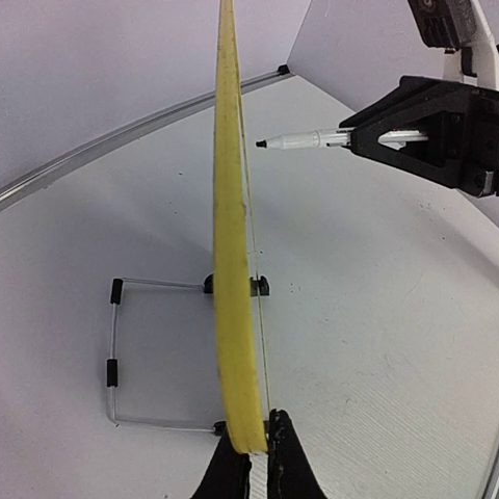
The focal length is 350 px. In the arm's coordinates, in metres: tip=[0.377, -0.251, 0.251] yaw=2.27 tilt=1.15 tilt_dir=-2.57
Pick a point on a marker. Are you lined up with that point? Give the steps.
Marker: pixel (337, 137)
Going straight down, the gripper lands at: (189, 464)
Offset right in the picture ≈ 0.040 m
Offset up in the picture ≈ 0.145 m
Picture right, in the arm's axes = (cos(yaw), sin(yaw)) = (cos(2.27), sin(2.27)) = (-0.644, 0.765)
Picture up, in the arm's axes = (-sin(yaw), cos(yaw)) = (-0.765, -0.644)
Move = offset right × picture right + offset up × picture up = 0.040 × (-0.644, 0.765) + 0.145 × (-0.765, -0.644) = (-0.137, -0.063) m
Goal = tip + move = (0.377, -0.251) + (-0.137, -0.063) = (0.240, -0.314) m
Distance to move = √((-0.137)² + (-0.063)²) = 0.151 m
Lined up (within 0.02 m)? 0.151 ≥ 0.02, so no
